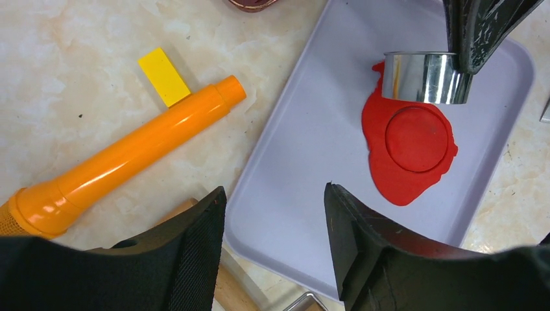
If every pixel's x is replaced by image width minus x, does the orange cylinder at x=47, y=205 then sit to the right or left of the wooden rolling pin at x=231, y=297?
right
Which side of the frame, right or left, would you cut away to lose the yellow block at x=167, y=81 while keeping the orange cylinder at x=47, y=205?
right
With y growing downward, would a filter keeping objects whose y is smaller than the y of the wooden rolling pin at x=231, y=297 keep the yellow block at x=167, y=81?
yes
